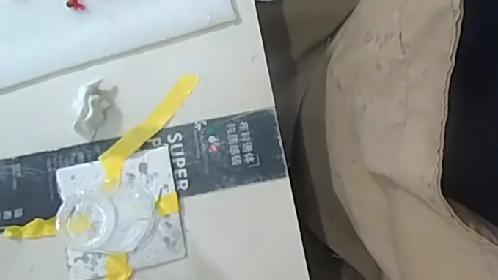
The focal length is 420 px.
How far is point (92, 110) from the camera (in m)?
0.342
